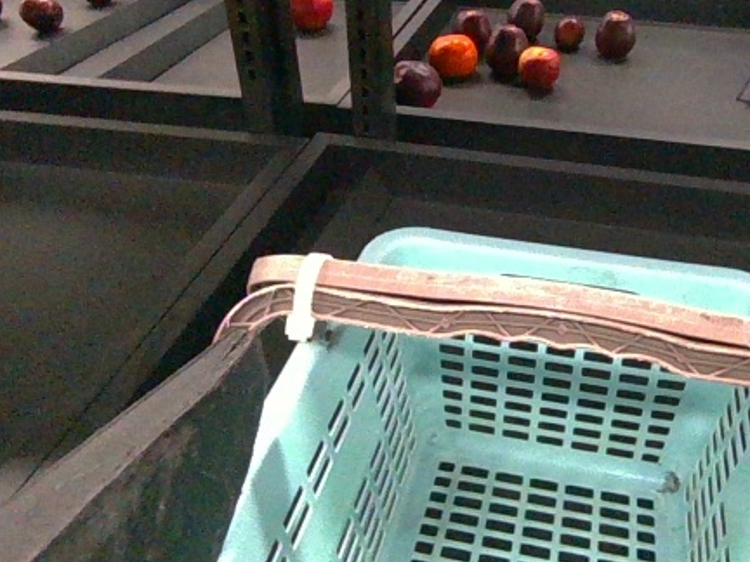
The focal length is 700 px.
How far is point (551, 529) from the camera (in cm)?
50.9
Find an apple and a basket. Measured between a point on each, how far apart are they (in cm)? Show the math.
Apple: pixel (539, 65), depth ≈ 124.1 cm
Basket: pixel (462, 472), depth ≈ 55.3 cm
Gap in the image plane ≈ 47.7 cm
Depth gap = 124.1 - 55.3 = 68.8 cm
Total distance = sqrt(gap in the image plane^2 + depth gap^2) = sqrt(47.7^2 + 68.8^2) = 83.7 cm
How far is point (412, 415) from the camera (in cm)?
53.9
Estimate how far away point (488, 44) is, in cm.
131.9
